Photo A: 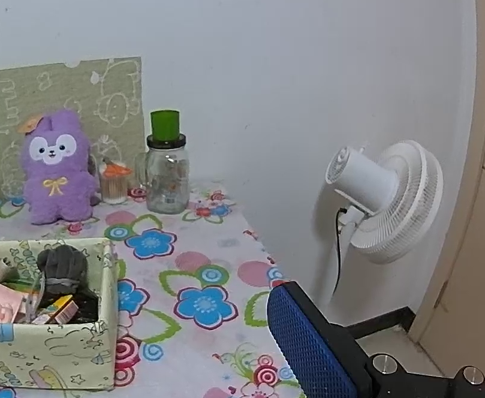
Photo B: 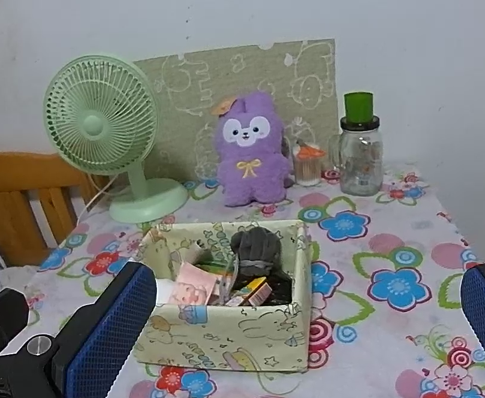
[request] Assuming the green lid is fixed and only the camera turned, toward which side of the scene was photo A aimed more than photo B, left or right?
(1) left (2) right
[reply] 2
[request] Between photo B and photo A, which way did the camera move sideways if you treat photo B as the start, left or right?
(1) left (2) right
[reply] 2
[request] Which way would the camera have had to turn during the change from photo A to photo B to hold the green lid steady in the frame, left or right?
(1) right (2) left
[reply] 1
